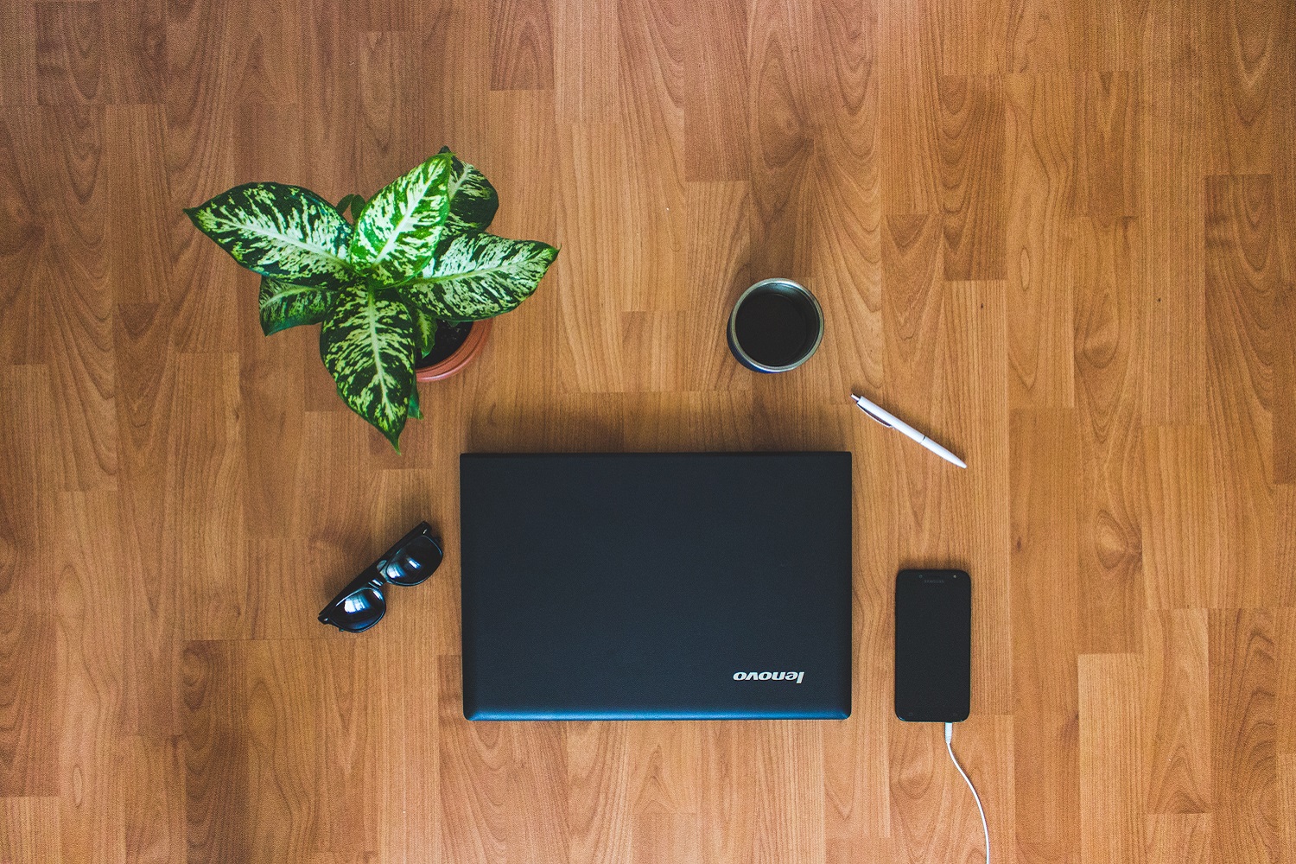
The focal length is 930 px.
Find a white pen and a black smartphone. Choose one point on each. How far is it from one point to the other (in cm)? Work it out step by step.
White pen: at (905, 429), depth ~ 91.8 cm
Black smartphone: at (933, 645), depth ~ 92.5 cm
Offset across the image ~ 21.8 cm
Depth offset = 92.5 - 91.8 = 0.7 cm
Distance = sqrt(offset across the image**2 + depth offset**2) = sqrt(21.8**2 + 0.7**2) = 21.8 cm
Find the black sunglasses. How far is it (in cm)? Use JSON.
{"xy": [378, 573], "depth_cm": 89.9}
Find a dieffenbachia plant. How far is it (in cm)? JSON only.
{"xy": [378, 272], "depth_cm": 68.7}
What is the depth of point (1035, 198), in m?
0.938
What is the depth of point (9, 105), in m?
0.943
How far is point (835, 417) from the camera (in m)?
0.933
